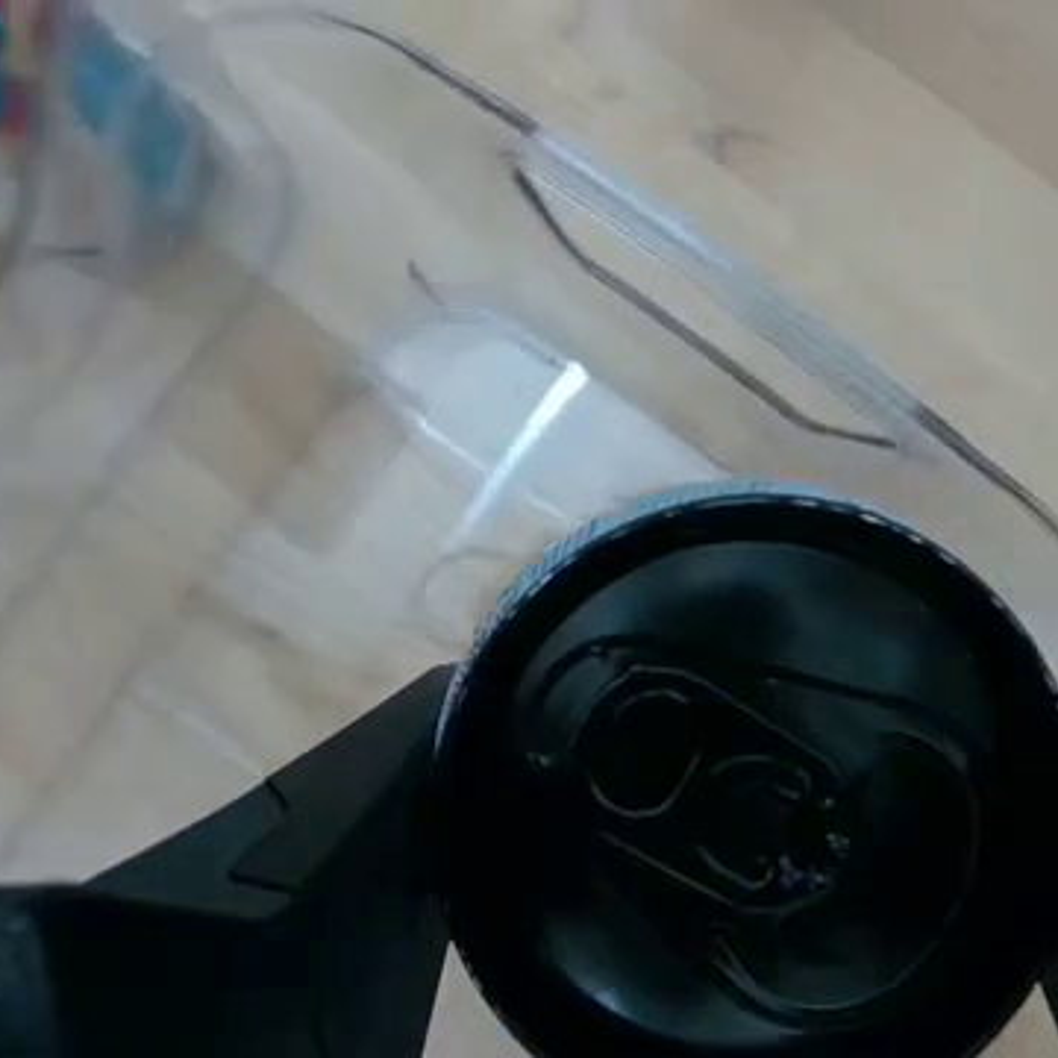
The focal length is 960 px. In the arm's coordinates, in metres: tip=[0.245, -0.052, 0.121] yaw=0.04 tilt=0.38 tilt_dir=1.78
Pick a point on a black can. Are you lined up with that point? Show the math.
Black can: at (747, 771)
Spot straight below the gripper: (733, 695)
Offset right in the picture ≈ 0.001 m
Offset up in the picture ≈ -0.002 m
Picture right, in the arm's axes = (cos(yaw), sin(yaw)) = (cos(0.04), sin(0.04)) = (0.999, 0.040)
Picture up, in the arm's axes = (-sin(yaw), cos(yaw)) = (-0.040, 0.999)
Move = offset right × picture right + offset up × picture up = 0.001 × (0.999, 0.040) + (-0.002) × (-0.040, 0.999) = (0.001, -0.002) m
Target = tip + move = (0.245, -0.052) + (0.001, -0.002) = (0.246, -0.054) m
Distance to move = √(0.001² + (-0.002)²) = 0.002 m
Lined up (within 0.02 m)? 0.002 < 0.02, so yes
